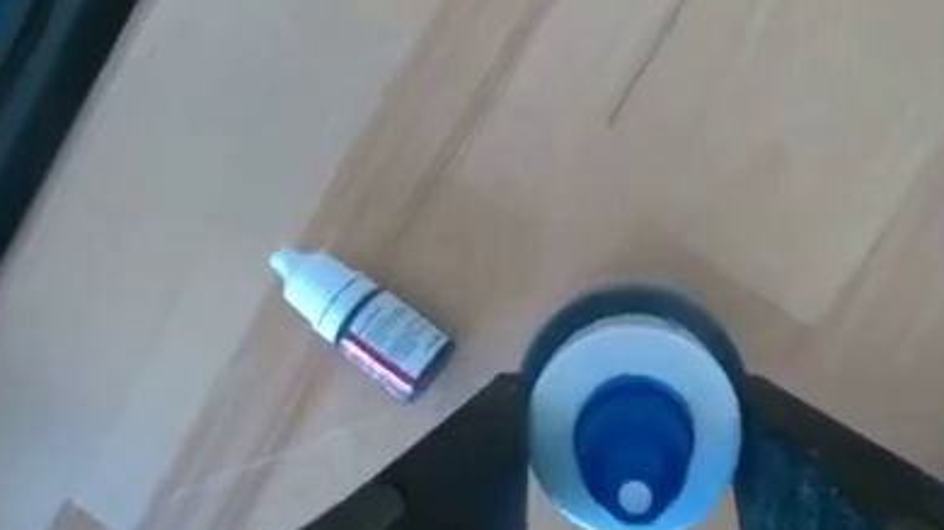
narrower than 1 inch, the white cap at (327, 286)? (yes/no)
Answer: Yes.
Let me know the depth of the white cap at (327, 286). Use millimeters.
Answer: Around 183 millimeters.
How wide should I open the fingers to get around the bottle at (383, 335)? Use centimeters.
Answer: That'd be about 1.7 centimeters.
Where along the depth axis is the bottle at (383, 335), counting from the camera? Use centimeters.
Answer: It's roughly 17.9 centimeters from the lens.
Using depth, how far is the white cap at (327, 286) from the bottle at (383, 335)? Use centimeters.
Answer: 1.8 centimeters or so.
